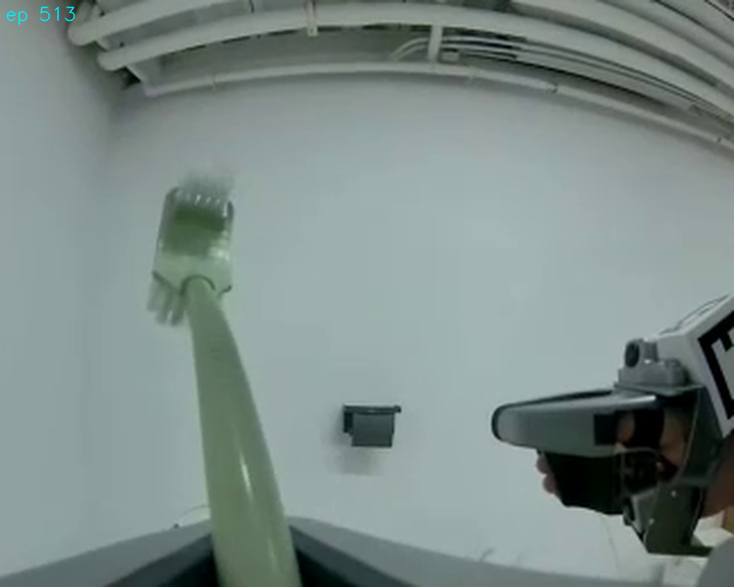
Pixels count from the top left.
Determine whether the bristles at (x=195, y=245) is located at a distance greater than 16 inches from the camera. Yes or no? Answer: No
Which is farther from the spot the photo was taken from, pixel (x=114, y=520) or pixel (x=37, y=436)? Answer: That would be pixel (x=114, y=520).
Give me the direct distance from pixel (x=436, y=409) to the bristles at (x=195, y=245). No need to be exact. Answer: About 42 inches, straight-line.
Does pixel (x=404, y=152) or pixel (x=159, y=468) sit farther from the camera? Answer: Pixel (x=404, y=152), I'd say.
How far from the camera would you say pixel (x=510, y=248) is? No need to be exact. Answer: 52 inches, roughly.
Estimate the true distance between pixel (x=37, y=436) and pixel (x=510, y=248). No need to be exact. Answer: Approximately 69 inches.
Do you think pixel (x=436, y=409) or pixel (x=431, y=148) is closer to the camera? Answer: Pixel (x=436, y=409), it seems.
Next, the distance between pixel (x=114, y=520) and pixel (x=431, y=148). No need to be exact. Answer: About 75 inches.
